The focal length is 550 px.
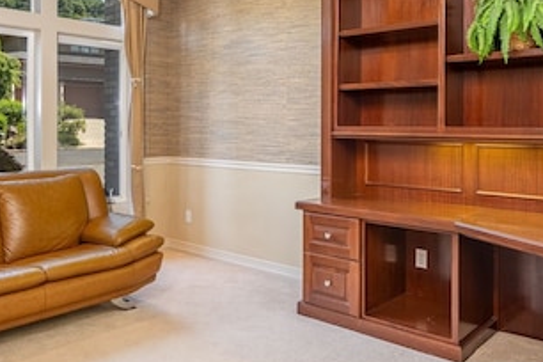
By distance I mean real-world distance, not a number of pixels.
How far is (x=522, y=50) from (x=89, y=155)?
385 cm

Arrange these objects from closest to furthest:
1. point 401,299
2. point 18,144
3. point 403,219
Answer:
point 403,219 < point 401,299 < point 18,144

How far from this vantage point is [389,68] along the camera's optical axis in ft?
12.4

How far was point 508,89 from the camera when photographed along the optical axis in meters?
3.25

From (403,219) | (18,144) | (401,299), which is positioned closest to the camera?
(403,219)

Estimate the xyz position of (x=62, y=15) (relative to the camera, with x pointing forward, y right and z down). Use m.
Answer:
(4.78, -1.85, -1.48)

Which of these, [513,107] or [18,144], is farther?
[18,144]

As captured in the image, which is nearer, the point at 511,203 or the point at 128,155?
the point at 511,203

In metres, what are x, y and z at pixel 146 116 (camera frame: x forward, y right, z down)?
(5.44, -1.24, -0.66)

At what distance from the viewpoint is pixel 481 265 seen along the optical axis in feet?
10.9

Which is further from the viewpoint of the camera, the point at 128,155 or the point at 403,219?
the point at 128,155

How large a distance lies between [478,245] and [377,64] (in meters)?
1.40

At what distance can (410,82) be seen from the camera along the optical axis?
335 cm

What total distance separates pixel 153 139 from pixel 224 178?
924 millimetres

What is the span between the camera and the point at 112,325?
3.63m

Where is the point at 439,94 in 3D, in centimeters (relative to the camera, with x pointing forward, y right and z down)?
(324, 100, -52)

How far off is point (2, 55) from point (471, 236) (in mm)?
3860

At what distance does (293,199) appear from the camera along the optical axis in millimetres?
4607

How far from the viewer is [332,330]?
3530 millimetres

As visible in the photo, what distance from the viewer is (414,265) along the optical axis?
3824 mm

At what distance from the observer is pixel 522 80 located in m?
3.19

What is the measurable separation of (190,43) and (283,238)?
2156 mm

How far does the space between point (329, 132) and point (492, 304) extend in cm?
148
